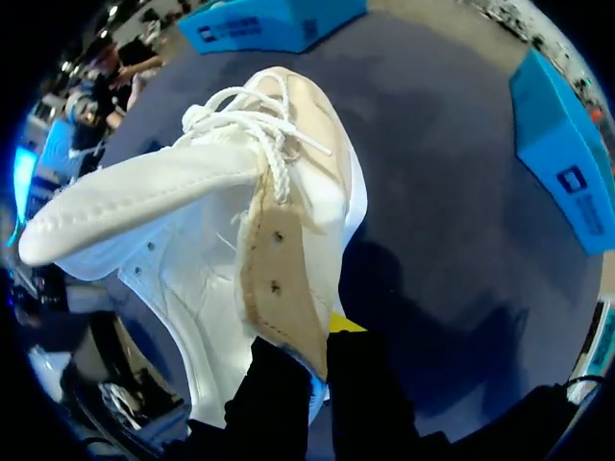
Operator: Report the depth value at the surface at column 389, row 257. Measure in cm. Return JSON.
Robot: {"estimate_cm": 20.3}
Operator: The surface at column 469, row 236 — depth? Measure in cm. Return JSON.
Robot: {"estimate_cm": 19.2}
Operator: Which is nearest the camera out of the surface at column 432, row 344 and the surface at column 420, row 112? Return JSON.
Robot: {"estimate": "surface at column 432, row 344"}
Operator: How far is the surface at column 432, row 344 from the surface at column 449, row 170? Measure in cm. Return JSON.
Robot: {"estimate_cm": 20.9}
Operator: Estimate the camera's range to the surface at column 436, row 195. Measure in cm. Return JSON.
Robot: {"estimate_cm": 20.3}
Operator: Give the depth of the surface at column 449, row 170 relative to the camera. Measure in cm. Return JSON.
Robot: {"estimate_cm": 20.3}
